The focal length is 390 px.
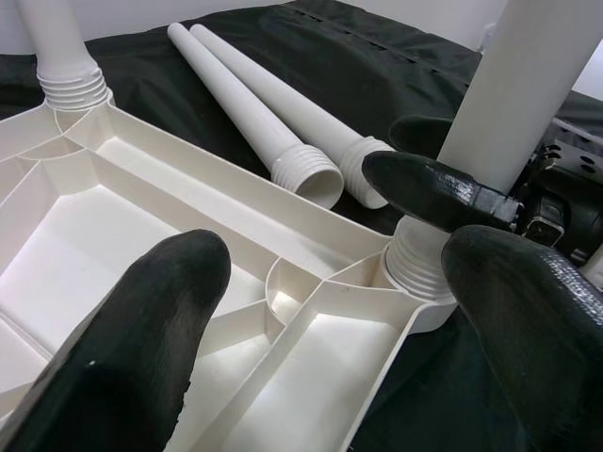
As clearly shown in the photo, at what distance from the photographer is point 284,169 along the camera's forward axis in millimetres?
281

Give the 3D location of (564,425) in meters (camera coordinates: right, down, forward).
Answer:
(0.041, 0.032, 0.061)

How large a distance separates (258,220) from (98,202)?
0.113m

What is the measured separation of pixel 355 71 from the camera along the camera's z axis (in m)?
0.454

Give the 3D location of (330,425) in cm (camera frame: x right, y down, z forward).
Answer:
(1.0, 9.0, 17.2)

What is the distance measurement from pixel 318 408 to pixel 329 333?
39 mm

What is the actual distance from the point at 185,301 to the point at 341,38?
528 mm

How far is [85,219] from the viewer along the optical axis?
0.828 ft

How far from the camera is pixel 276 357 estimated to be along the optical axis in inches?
7.39

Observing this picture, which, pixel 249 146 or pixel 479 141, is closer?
pixel 479 141

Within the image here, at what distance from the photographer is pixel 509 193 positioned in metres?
0.172

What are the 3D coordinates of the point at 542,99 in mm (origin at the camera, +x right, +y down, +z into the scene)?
(87, -47, 142)

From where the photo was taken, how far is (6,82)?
0.366 metres

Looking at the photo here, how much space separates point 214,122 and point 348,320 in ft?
0.746

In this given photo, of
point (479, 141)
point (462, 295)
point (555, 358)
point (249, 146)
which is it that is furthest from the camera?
point (249, 146)

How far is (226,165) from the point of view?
259 mm

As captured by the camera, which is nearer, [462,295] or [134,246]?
[462,295]

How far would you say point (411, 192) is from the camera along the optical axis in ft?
0.535

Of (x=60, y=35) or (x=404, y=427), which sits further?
(x=60, y=35)

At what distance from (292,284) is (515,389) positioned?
0.509 feet

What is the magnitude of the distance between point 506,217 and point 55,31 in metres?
0.296

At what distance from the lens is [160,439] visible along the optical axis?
6.6cm

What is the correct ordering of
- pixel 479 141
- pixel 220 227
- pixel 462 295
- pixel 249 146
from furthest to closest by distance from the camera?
pixel 249 146 > pixel 220 227 > pixel 479 141 > pixel 462 295
